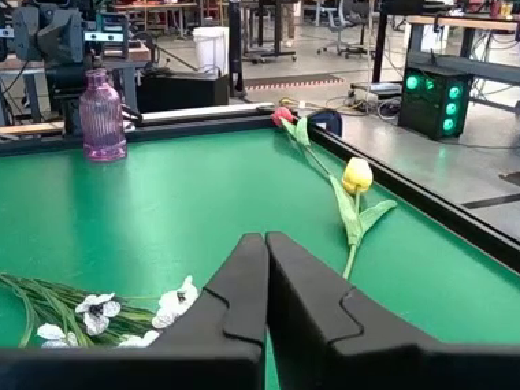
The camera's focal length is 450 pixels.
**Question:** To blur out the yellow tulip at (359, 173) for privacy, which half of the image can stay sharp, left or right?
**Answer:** left

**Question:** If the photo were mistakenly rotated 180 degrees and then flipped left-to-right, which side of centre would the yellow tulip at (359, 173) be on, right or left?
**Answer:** right

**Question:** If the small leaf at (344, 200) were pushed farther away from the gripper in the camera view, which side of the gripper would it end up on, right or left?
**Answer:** right

